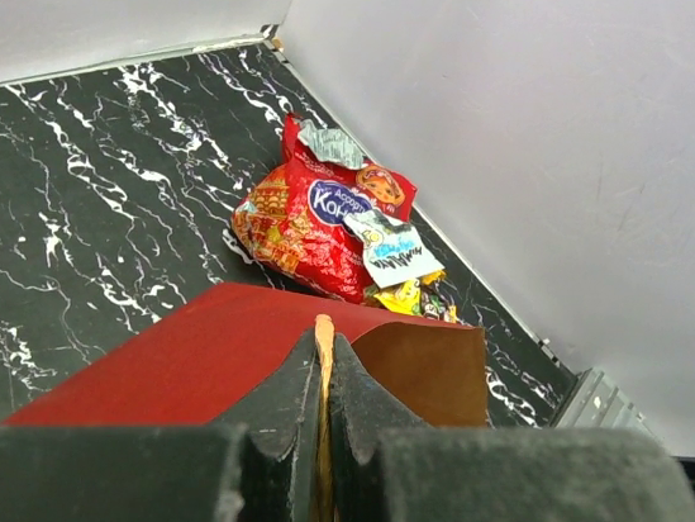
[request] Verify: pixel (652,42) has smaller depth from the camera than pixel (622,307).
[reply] Yes.
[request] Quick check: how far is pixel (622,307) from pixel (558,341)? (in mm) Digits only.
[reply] 110
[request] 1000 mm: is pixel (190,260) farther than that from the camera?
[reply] No.
